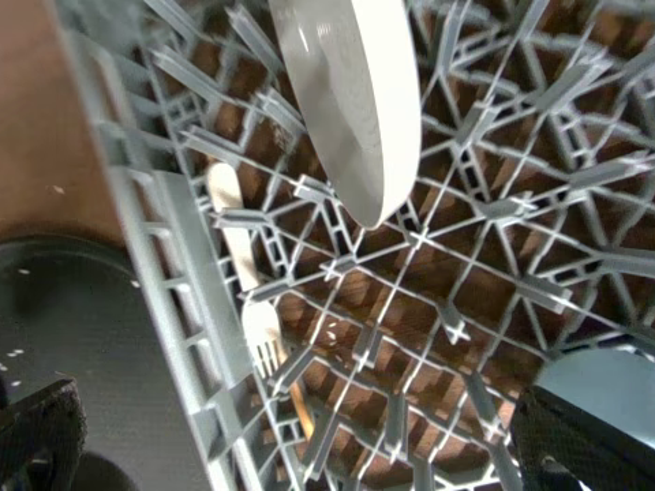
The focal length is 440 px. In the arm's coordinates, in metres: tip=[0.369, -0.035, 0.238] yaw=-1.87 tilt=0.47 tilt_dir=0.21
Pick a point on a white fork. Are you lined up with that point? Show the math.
White fork: at (261, 322)
Going straight down, the gripper lands at: (372, 287)
Gap right in the image ~ -0.081 m
Gap up in the image ~ -0.028 m
Image right, in the arm's axes = (cos(yaw), sin(yaw)) = (cos(-1.87), sin(-1.87)) = (-0.295, -0.956)
Image up, in the arm's axes = (-sin(yaw), cos(yaw)) = (0.956, -0.295)
Move = gap right * image right + gap up * image up = -0.081 * (-0.295, -0.956) + (-0.028) * (0.956, -0.295) = (-0.003, 0.086) m
New position = tip + move = (0.369, -0.035) + (-0.003, 0.086) = (0.366, 0.051) m
Length of the move = sqrt((-0.003)**2 + 0.086**2) = 0.086 m
Lined up (within 0.02 m)? 0.086 >= 0.02, so no
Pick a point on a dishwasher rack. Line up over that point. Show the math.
Dishwasher rack: at (157, 97)
Going straight down, the gripper lands at: (372, 287)
Gap right in the image ~ -0.170 m
Gap up in the image ~ 0.148 m
Image right, in the arm's axes = (cos(yaw), sin(yaw)) = (cos(-1.87), sin(-1.87)) = (-0.295, -0.956)
Image up, in the arm's axes = (-sin(yaw), cos(yaw)) = (0.956, -0.295)
Move = gap right * image right + gap up * image up = -0.170 * (-0.295, -0.956) + 0.148 * (0.956, -0.295) = (0.192, 0.119) m
New position = tip + move = (0.369, -0.035) + (0.192, 0.119) = (0.561, 0.084) m
Length of the move = sqrt(0.192**2 + 0.119**2) = 0.226 m
Lined up already (within 0.02 m)? 0.226 >= 0.02, so no
